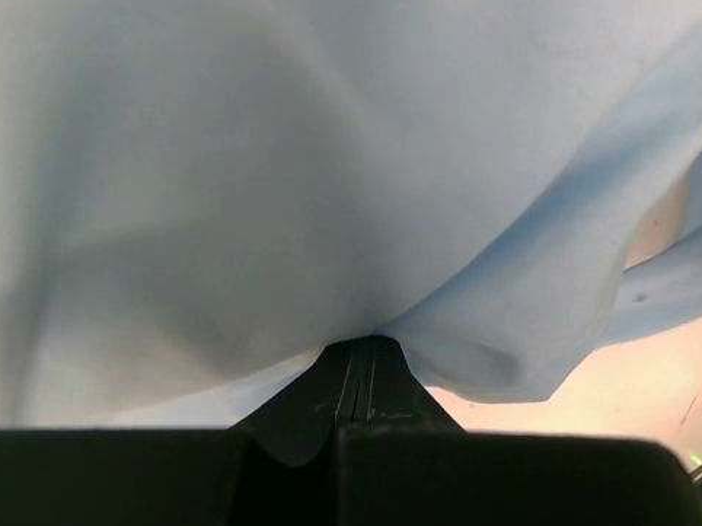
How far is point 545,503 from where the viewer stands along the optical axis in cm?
2.9

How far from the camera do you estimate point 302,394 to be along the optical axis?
3.74 inches

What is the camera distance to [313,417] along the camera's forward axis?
0.084 m

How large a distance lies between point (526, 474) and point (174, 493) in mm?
19

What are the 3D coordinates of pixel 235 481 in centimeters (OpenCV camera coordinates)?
(-0.8, 1.5, 3.9)

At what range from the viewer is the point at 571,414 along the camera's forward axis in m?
0.399

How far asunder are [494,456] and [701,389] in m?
0.526

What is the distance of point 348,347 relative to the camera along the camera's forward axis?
12.1cm

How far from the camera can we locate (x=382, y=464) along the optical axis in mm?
32

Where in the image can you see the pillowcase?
(504,136)

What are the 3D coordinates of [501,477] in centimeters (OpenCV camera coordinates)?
(0.8, 1.2, 3.0)

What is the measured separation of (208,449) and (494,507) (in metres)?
0.017

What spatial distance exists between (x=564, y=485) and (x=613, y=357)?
0.417 metres

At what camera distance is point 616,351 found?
0.401 metres

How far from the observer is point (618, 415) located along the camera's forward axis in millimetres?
421
